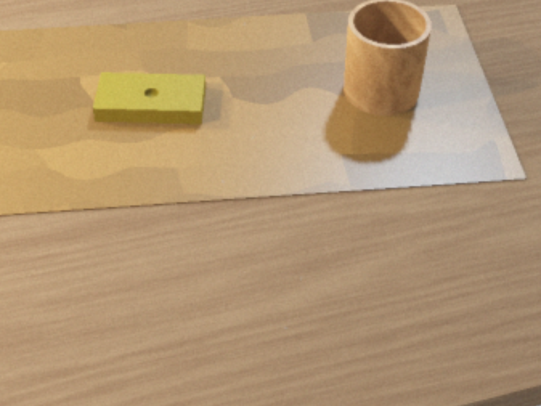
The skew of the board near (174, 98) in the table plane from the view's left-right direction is 2 deg.
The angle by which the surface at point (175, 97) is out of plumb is 90 deg.
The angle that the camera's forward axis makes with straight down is 43 deg.
